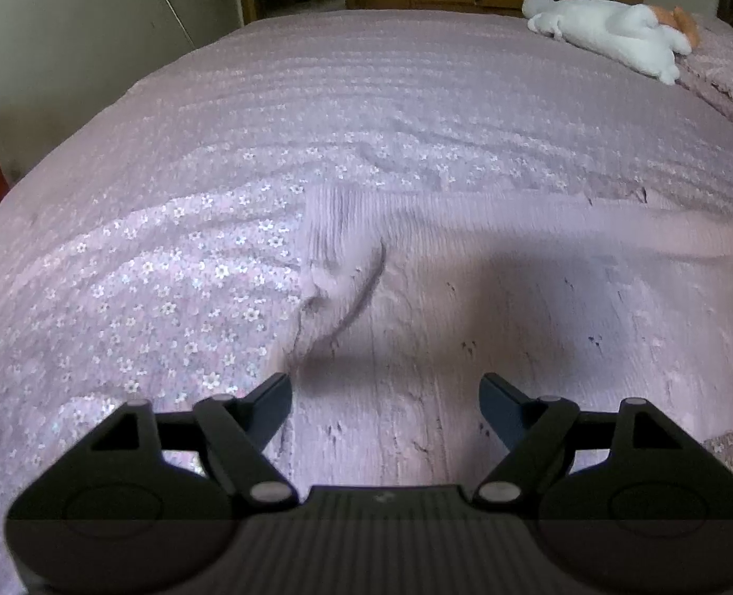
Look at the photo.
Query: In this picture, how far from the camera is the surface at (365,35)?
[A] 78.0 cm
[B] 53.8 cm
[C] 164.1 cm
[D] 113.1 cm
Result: A
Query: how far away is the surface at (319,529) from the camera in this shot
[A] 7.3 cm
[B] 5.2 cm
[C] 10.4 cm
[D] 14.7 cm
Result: B
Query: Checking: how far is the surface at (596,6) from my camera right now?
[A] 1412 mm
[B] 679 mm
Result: B
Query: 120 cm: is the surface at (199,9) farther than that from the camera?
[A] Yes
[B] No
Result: A
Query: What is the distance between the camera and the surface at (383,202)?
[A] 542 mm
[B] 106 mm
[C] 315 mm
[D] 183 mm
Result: C
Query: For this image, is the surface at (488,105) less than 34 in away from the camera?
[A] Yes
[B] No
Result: A
